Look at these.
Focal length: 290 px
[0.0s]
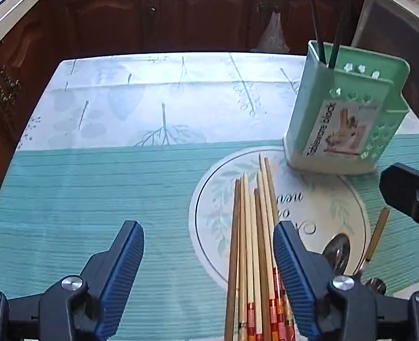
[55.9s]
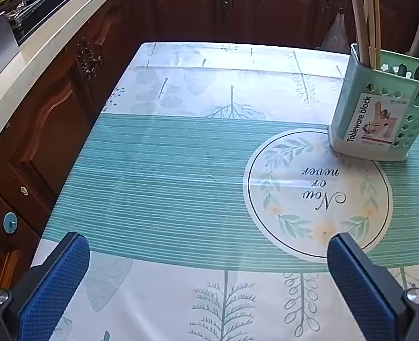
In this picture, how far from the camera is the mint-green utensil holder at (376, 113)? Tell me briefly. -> Looks like 0.351 m.
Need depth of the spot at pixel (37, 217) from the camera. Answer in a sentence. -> It's roughly 0.518 m from the lens.
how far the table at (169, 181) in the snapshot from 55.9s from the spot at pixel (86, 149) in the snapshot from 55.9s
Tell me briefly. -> Around 0.153 m, point to point.
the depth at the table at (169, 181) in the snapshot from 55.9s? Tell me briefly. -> About 0.405 m from the camera.
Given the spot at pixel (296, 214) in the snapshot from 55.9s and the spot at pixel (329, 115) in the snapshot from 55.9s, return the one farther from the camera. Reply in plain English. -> The spot at pixel (329, 115) in the snapshot from 55.9s, by depth.
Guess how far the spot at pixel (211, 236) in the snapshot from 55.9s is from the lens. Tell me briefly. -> Approximately 0.354 m.
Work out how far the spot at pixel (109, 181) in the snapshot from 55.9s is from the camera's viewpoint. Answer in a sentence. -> That's 0.406 m.
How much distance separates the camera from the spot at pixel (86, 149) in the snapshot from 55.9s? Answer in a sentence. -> It's 0.442 m away.
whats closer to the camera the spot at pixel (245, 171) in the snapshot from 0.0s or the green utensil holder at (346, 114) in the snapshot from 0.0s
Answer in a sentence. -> The green utensil holder at (346, 114) in the snapshot from 0.0s is closest.
